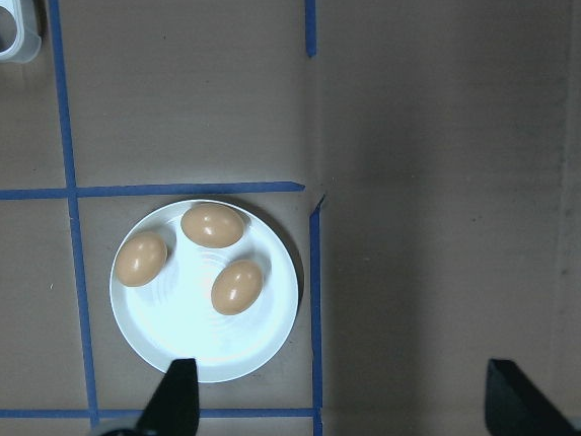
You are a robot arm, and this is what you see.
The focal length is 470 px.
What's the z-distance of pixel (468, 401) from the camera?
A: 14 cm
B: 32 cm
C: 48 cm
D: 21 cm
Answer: C
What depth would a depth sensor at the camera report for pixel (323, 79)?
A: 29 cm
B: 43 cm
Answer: B
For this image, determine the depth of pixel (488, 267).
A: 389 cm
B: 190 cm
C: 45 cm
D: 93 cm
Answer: C
